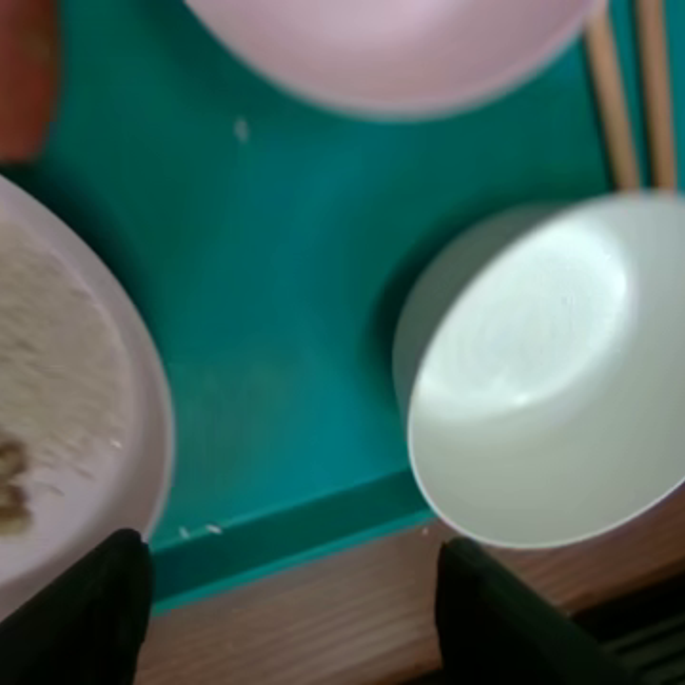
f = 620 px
1. sideways move needed to align with the white bowl near (583, 335)?
A: right: 4 inches B: left: 4 inches
A
2. How far forward, along the gripper's axis, is the white bowl near (583, 335) from the tips of the jaws?
A: 5 inches B: 8 inches C: 13 inches
A
